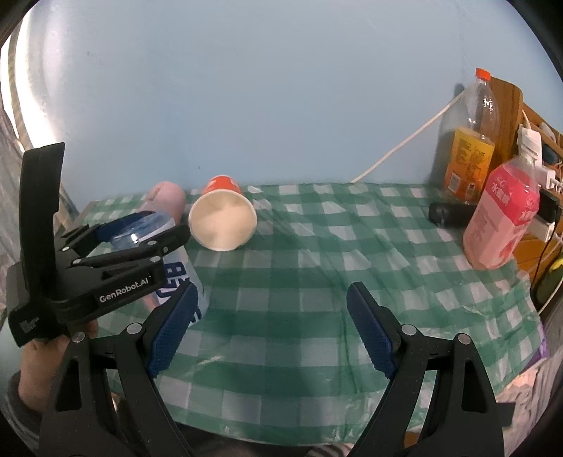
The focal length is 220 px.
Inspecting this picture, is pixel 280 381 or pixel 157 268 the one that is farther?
pixel 280 381

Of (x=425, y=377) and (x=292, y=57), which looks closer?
(x=425, y=377)

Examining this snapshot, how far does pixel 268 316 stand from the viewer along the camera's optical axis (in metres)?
0.21

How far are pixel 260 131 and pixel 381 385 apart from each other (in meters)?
0.39

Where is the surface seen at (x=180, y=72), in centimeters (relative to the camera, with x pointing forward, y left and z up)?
(26.6, 16.2, 26.8)

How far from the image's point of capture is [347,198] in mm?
349

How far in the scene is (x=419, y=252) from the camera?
0.807ft

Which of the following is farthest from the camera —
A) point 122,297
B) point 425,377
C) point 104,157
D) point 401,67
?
point 104,157

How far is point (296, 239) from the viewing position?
29.2 cm

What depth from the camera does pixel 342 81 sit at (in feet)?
0.88

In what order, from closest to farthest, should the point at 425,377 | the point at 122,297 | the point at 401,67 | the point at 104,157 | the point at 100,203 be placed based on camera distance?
1. the point at 122,297
2. the point at 425,377
3. the point at 401,67
4. the point at 104,157
5. the point at 100,203

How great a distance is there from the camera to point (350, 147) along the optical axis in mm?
342

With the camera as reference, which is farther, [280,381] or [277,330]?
[277,330]

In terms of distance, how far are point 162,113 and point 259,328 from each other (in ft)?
1.27

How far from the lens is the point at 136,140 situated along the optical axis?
350mm

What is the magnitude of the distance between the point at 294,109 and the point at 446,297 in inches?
13.73

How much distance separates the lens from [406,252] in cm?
24.9

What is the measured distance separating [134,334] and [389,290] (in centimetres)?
24.0

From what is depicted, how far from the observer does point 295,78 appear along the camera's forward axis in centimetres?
27.4

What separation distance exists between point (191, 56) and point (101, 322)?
1.402 feet

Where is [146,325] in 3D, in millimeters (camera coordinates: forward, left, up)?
(69, 52, -39)

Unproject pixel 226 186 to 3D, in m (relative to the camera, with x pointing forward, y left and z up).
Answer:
(0.277, 0.066, 0.057)

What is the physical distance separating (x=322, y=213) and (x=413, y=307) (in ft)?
0.64
